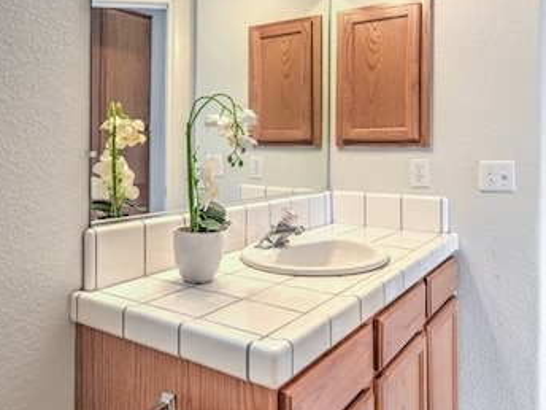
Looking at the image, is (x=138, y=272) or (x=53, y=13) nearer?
(x=53, y=13)

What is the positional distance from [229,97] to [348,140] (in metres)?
0.68

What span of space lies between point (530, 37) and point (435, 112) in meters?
0.40

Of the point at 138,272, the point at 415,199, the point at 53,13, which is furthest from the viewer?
the point at 415,199

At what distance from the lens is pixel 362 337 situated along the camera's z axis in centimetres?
116

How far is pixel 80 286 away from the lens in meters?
1.11

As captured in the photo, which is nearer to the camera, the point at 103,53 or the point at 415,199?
the point at 103,53

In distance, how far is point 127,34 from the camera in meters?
1.21

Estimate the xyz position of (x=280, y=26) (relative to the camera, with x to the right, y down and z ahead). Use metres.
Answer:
(0.03, -0.71, 1.85)

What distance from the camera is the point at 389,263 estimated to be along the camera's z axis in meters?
1.42

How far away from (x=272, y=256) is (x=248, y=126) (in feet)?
1.37

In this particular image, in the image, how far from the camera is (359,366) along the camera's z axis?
3.74ft

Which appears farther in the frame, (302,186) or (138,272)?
(302,186)

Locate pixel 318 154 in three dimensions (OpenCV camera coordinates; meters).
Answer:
(0.19, -0.22, 2.08)

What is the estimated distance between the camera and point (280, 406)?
870mm

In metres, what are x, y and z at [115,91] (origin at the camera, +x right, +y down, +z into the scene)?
(-0.40, -0.29, 1.18)

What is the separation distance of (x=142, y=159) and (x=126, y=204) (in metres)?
0.13

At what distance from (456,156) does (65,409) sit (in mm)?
1540

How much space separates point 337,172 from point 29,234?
1.42 meters

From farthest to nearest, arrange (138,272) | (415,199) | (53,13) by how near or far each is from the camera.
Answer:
(415,199) > (138,272) > (53,13)

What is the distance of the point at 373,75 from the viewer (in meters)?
2.00

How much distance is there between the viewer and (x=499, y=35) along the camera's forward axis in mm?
1760

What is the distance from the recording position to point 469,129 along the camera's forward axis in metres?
1.85
